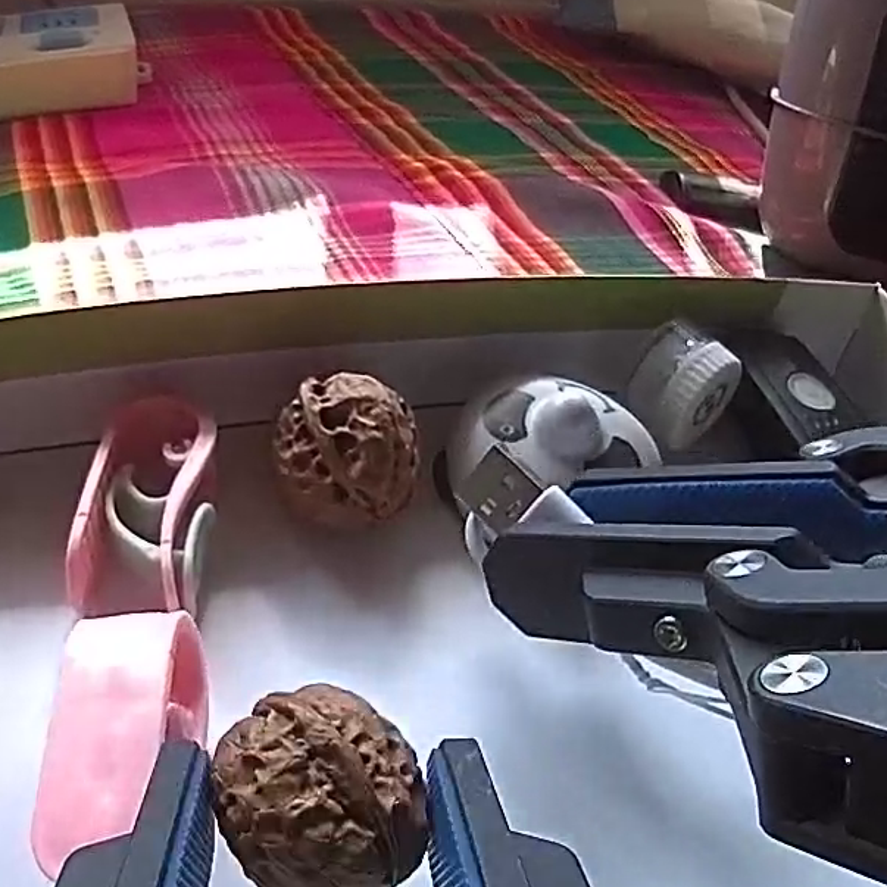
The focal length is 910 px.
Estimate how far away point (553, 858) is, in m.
0.09
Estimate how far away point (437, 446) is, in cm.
19.5
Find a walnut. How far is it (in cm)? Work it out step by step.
Pixel: (321, 795)
Endpoints: (218, 821), (418, 776)
Size in pixels = sqrt((418 - 218)^2 + (821 - 776)^2) = 205 px
Actual size: about 2.6 cm
Distance = focal length * actual size / size in pixels = 910 * 2.6 / 205 = 11.5 cm
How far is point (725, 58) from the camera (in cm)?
40.4
